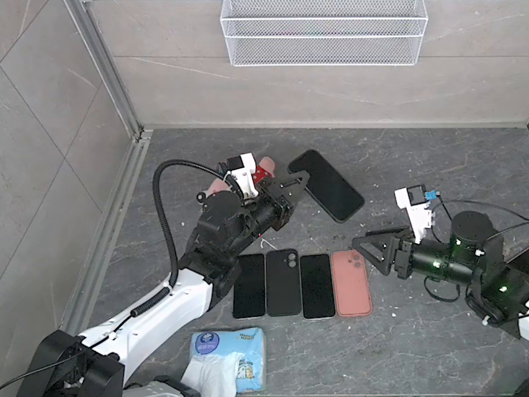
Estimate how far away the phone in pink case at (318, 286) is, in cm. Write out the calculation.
Actual size: about 13.8 cm
Endpoints: (316, 254), (319, 318)
Size in pixels = sqrt((319 - 316)^2 + (318 - 254)^2) = 64 px
Focal length: about 420 px
Depth = focal length * actual size / size in pixels = 420 * 13.8 / 64 = 90.6 cm
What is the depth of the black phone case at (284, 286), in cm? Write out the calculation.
Actual size: about 13.4 cm
Endpoints: (284, 256), (284, 316)
Size in pixels = 316 - 256 = 60 px
Depth = focal length * actual size / size in pixels = 420 * 13.4 / 60 = 93.8 cm
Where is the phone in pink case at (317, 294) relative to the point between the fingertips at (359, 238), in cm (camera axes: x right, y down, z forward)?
-7.2, 15.2, 17.3
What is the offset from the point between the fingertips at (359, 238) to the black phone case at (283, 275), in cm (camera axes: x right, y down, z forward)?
-14.7, 11.7, 19.4
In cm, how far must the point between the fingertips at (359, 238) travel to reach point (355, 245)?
3.5
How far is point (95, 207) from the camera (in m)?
1.069
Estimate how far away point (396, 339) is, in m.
0.851
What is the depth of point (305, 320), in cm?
87.2
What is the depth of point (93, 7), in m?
0.982
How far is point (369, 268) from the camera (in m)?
0.947
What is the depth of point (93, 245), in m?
1.042
